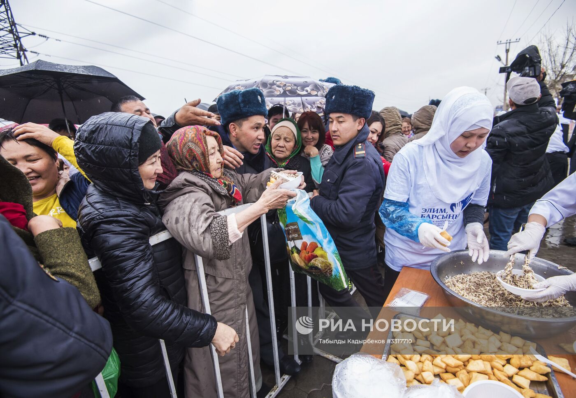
1. Depth to the white plastic bowl seen at column 515, row 288, please. Use metres.
about 1.01 m
2. Depth to the spot at column 523, row 89, please. Use metres.
about 2.22 m
3. Depth to the spot at column 240, row 219, please. Use metres.
about 1.11 m
4. Depth to the plastic bag with vegetable print seen at column 310, row 243, please. Use metres.
about 1.25 m
5. Depth to the tall fur hat with brim seen at column 240, row 105, please. Use metres.
about 1.64 m
6. Depth to the patterned umbrella seen at column 288, row 91, please. Use metres.
about 2.64 m
